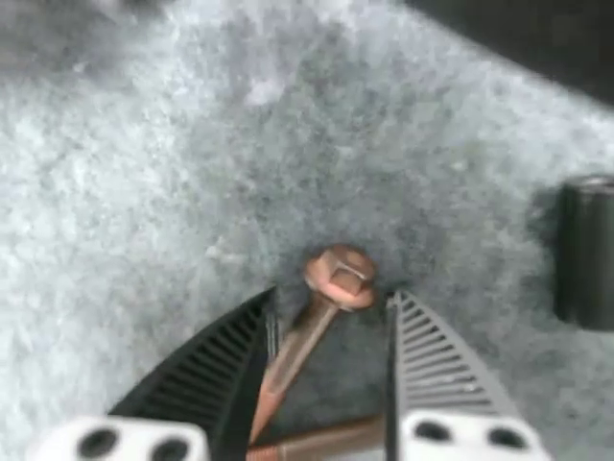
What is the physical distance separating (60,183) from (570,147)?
15.4 cm

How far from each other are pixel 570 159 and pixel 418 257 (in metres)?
0.047

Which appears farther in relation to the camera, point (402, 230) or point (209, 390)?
point (402, 230)

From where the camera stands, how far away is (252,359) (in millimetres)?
104

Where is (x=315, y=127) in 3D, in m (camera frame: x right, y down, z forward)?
(0.002, -0.030, 0.126)

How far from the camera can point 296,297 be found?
0.453 ft

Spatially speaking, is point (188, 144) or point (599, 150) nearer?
point (599, 150)

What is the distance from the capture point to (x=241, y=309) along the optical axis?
0.117 m

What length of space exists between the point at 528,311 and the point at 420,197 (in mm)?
46

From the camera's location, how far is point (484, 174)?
0.395ft

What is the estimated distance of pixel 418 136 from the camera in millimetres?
122

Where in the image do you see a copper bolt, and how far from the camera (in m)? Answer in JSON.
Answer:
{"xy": [307, 337], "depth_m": 0.130}

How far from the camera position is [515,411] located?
0.078 metres

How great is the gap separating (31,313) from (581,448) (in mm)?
192

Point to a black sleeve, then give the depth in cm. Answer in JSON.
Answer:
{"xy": [585, 251], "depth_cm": 11.1}

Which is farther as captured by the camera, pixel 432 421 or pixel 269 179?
pixel 269 179

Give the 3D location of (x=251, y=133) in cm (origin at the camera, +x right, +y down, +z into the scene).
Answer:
(-1.7, -2.9, 12.9)

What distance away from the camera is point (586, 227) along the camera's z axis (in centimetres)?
11.0

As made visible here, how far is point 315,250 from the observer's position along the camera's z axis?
0.134m
